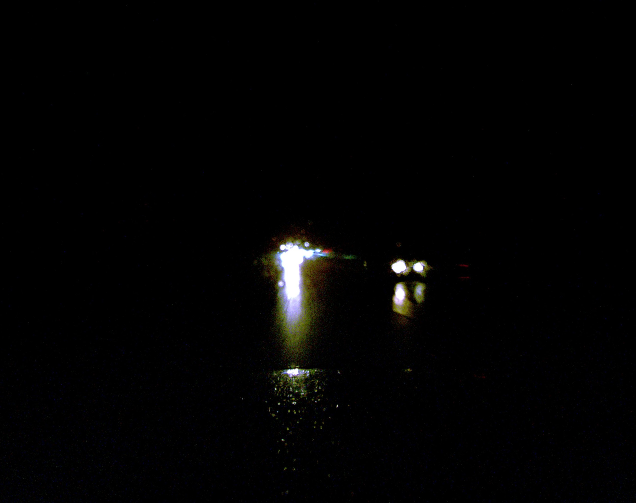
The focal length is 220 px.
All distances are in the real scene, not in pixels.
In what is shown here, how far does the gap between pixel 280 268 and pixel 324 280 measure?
963 centimetres

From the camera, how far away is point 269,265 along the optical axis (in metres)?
22.8

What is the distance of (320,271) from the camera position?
59.6 feet

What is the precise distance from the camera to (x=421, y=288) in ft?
33.4

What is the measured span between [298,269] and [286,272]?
7.53ft

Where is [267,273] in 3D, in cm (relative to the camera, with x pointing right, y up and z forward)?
(-389, -146, 1675)

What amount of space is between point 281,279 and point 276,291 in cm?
384

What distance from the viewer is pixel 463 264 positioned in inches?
663

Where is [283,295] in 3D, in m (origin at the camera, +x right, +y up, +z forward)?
(-1.43, -1.64, 8.86)

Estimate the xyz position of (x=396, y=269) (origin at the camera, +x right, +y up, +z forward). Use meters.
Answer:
(4.67, -0.94, 13.52)

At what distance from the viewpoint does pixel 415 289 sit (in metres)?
9.80

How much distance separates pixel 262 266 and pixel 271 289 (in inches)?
500

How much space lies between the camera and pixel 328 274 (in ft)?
50.2

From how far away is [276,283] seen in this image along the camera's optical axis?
40.2ft

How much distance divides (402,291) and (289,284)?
5491mm

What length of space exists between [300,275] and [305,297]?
6835 mm

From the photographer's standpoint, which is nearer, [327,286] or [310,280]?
[327,286]

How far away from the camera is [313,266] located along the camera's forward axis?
77.0 ft

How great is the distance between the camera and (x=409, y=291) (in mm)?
9081
